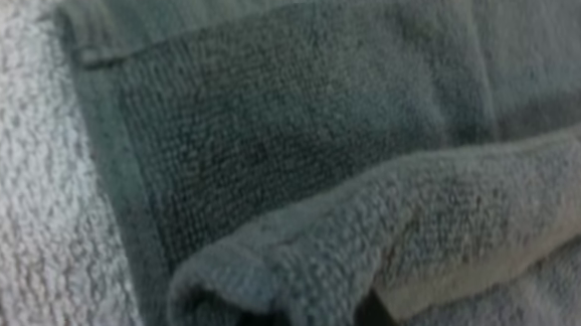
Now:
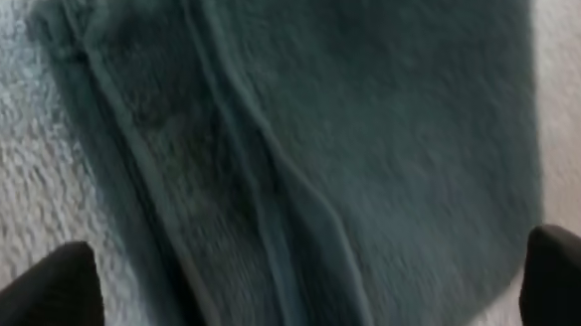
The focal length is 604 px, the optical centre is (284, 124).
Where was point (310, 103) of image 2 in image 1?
out of view
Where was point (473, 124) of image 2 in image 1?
out of view
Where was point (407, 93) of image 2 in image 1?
out of view
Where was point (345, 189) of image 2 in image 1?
out of view
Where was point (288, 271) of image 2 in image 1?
out of view
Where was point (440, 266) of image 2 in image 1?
out of view
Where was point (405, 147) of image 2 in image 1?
out of view
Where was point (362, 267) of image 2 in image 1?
out of view
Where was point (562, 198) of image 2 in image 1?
out of view
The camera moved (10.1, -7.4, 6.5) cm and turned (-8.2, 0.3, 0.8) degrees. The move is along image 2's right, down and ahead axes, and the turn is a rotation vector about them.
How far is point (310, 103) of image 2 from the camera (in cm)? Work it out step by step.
Match in image 1: out of view, so can't triangulate
Depth ≈ 12.4 cm
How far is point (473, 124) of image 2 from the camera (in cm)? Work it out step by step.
Match in image 1: out of view, so can't triangulate
Depth ≈ 15.6 cm
